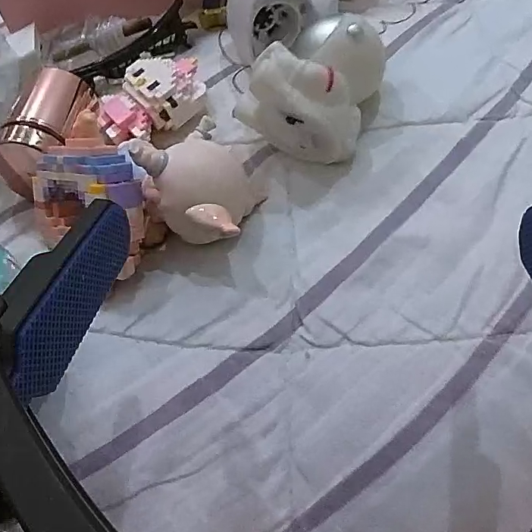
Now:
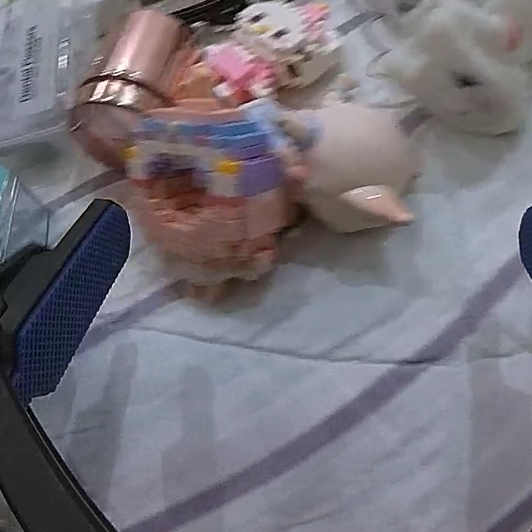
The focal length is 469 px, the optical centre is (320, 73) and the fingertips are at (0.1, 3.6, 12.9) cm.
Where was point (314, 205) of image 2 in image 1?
[168, 221]
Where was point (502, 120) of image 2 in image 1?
[330, 152]
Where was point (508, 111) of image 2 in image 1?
[332, 144]
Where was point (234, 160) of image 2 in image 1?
[102, 183]
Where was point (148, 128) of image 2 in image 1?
[45, 161]
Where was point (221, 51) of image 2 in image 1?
[111, 100]
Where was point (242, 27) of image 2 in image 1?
[128, 80]
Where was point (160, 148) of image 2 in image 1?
[52, 177]
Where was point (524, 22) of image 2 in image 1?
[349, 66]
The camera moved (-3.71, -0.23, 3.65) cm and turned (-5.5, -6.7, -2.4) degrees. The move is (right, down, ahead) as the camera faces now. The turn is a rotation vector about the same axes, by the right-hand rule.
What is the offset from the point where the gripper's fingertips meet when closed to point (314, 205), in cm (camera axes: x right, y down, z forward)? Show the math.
In image 1: (168, 221)
Lens distortion: too large to triangulate
Estimated depth ≈ 13.6 cm
Right of the camera = (x − centre x) × depth ÷ focal length = (314 − 320) × 13.6 ÷ 469 = -0.2 cm
Down from the camera = (y − centre y) × depth ÷ focal length = (205 − 73) × 13.6 ÷ 469 = 3.8 cm
Offset = (right, down, depth) − fingertips = (-0.2, 3.8, 13.6) − (0.1, 3.6, 12.9) = (-0.3, 0.2, 0.7) cm
Would the fingertips close on that exact spot? maybe
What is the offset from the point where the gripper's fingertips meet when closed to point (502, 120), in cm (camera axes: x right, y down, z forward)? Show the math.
In image 1: (330, 152)
Lens distortion: too large to triangulate
Estimated depth ≈ 15.1 cm
Right of the camera ≈ 6.2 cm
Down from the camera ≈ 1.6 cm
Offset = (right, down, depth) − fingertips = (6.2, 1.6, 15.1) − (0.1, 3.6, 12.9) = (6.1, -2.0, 2.2) cm
Would the fingertips close on that exact spot? no
